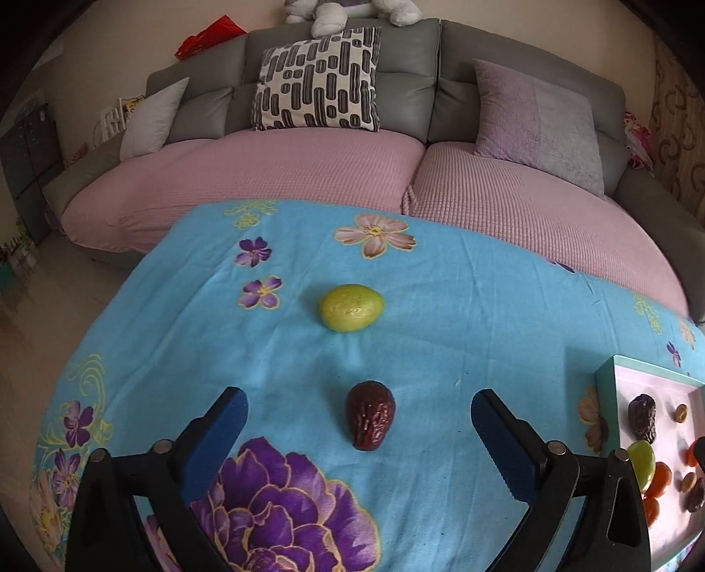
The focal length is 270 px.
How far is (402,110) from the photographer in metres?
0.663

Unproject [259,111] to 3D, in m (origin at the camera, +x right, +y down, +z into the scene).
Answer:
(-0.289, -0.589, 0.599)

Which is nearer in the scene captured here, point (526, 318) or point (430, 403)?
point (430, 403)

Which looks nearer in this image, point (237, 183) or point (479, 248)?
point (479, 248)

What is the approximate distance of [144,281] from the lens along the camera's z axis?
0.242 m

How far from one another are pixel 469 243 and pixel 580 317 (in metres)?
0.160

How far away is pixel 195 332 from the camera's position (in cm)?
20.9

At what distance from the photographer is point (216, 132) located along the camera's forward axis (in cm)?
82.2

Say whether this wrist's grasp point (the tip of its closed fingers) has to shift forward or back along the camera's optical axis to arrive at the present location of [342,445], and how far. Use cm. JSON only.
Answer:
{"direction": "forward", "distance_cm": 3.0}

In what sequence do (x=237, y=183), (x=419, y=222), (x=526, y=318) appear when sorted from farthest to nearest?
(x=237, y=183) > (x=419, y=222) > (x=526, y=318)

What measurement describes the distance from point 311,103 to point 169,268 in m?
0.612

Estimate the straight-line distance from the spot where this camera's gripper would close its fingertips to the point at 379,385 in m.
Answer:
0.042

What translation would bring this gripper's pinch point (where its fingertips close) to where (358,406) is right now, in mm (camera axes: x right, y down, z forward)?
(1, 24, 26)

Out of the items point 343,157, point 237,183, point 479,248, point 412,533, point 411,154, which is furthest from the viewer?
point 411,154

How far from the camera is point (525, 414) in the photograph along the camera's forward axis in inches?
6.71

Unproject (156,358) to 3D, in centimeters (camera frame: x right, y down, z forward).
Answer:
(-17.7, 4.2, 18.9)

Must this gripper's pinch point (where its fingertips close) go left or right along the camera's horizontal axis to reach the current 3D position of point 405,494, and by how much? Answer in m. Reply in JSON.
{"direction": "right", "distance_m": 0.031}

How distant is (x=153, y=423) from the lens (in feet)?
0.495

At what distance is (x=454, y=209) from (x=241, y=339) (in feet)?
1.146

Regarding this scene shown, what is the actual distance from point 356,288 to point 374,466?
0.434 feet

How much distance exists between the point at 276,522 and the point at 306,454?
0.052 meters

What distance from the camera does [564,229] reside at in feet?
1.120

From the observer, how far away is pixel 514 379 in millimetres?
189

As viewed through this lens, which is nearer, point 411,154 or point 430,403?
point 430,403

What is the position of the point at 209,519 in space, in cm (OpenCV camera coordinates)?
(-9.6, 13.6, 11.6)

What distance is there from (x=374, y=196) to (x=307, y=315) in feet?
0.886

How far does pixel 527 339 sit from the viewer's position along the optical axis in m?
0.213
